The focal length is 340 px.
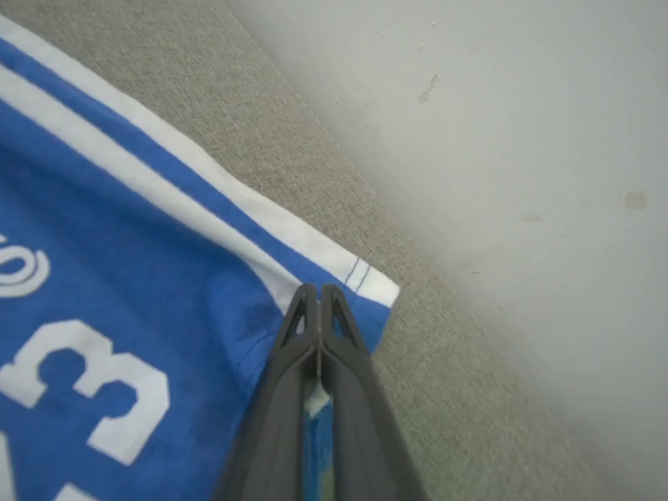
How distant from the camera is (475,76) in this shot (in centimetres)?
19.6

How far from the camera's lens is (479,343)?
17.3cm

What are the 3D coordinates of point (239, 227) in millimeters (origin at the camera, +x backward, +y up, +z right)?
(-129, 9, -36)

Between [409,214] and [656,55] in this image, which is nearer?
[656,55]

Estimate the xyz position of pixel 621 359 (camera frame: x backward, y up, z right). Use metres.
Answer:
(-0.220, -0.069, 0.183)

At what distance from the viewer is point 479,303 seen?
0.919 feet

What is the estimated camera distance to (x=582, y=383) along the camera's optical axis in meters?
0.250

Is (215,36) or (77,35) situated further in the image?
(215,36)

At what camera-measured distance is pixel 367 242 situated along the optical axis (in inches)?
6.52

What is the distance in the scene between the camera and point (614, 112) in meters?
0.161

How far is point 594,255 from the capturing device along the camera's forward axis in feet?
0.661

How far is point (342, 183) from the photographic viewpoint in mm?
180

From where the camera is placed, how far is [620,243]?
0.189 meters

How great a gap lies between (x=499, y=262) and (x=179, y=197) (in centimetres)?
21.7

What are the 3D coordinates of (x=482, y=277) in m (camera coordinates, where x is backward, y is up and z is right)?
(-0.265, -0.021, 0.113)

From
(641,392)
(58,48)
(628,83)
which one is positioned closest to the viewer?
(58,48)

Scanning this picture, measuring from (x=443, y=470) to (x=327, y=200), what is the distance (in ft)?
0.397

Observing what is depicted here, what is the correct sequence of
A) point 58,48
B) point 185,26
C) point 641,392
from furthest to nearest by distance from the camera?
1. point 641,392
2. point 185,26
3. point 58,48

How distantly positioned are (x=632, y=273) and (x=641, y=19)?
0.126 metres

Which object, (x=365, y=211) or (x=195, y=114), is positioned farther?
(x=365, y=211)

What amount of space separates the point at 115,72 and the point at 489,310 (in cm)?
28.4

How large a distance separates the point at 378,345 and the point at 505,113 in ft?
0.494

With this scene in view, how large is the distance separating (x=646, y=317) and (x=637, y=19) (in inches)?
6.14
